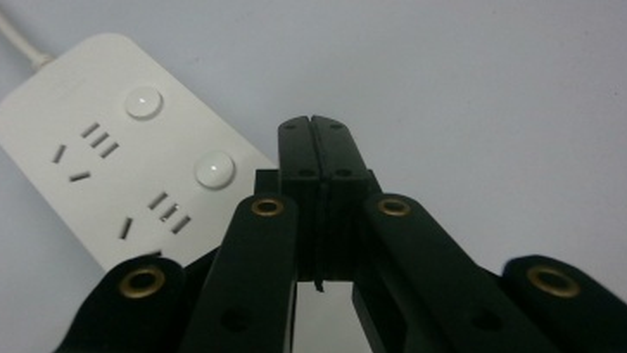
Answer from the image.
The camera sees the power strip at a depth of 14 cm.
